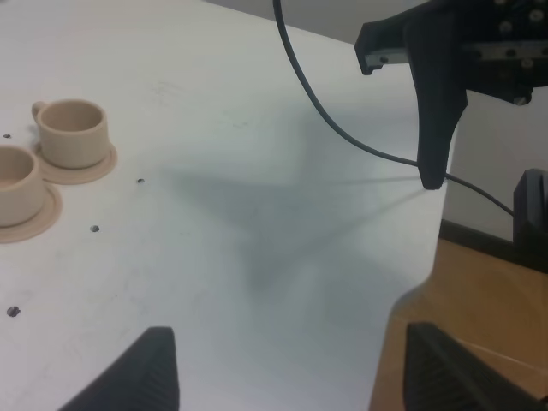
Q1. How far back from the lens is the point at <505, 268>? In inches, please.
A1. The depth of the point at <505, 268> is 61.5 inches.

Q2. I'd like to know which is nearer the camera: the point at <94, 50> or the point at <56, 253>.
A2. Between the point at <94, 50> and the point at <56, 253>, the one more in the foreground is the point at <56, 253>.

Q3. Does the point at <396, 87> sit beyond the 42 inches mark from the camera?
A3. Nope

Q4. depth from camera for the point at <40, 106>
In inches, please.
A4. From the viewpoint of this photo, the point at <40, 106> is 19.0 inches away.

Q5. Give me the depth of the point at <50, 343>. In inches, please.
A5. Measured from the camera, the point at <50, 343> is 13.9 inches away.

